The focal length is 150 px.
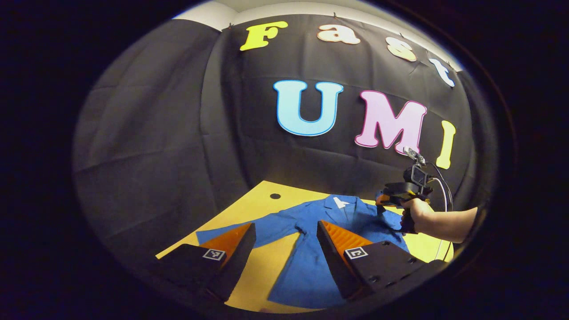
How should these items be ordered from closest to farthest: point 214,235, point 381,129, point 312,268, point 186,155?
point 312,268
point 214,235
point 381,129
point 186,155

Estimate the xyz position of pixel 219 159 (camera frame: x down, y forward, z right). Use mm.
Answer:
(-24, 810, -396)

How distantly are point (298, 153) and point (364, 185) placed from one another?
14.73 inches

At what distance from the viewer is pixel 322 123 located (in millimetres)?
584

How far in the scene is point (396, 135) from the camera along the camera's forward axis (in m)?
0.47

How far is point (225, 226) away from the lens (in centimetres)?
41.0

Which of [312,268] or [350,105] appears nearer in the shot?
[312,268]

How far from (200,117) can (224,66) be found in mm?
399

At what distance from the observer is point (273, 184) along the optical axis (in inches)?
29.69

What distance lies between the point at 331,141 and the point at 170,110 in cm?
82.8

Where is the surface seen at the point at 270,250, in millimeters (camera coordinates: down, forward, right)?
(280, 328, -37)

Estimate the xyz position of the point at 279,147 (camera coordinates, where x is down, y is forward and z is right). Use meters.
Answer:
(-0.089, 0.695, -0.022)

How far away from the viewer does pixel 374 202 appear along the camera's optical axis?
58.9 cm

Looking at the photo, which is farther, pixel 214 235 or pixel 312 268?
pixel 214 235

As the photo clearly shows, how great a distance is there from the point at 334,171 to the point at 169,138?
0.85 meters

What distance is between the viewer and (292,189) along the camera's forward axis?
0.71 metres

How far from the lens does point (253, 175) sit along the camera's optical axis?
821 millimetres

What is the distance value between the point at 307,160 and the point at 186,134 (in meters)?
0.67

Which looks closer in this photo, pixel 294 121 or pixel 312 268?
pixel 312 268

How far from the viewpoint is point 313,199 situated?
0.62 metres

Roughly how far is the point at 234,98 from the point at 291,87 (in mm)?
337

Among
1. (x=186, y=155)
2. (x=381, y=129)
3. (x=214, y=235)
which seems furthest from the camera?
(x=186, y=155)

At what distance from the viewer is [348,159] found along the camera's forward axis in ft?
1.95
